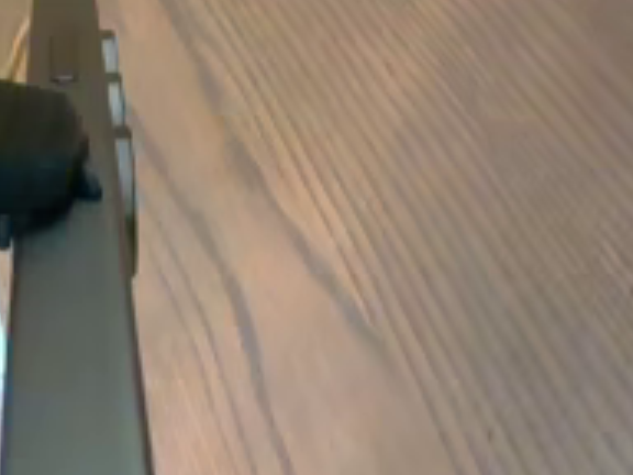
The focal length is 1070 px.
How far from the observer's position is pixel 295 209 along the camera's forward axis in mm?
429

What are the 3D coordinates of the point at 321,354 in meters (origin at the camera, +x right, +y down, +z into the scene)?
(0.001, 0.043, 0.399)

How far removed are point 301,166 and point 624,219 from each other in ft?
0.500

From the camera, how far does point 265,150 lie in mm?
454

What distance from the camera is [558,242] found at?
12.64 inches

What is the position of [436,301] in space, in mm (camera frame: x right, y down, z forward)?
(36, 21, 356)

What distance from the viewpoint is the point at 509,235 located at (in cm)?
33.6

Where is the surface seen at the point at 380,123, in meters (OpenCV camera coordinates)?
(0.020, -0.039, 0.395)

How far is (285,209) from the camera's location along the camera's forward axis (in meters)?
0.435

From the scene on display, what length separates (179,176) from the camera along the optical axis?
0.512m

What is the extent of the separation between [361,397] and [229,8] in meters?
0.206

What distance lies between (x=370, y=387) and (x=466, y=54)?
0.112m

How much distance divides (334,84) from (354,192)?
0.048 meters

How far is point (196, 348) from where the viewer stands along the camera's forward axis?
1.558ft

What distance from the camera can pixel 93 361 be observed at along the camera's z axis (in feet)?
0.291

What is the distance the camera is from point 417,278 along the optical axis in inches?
14.36
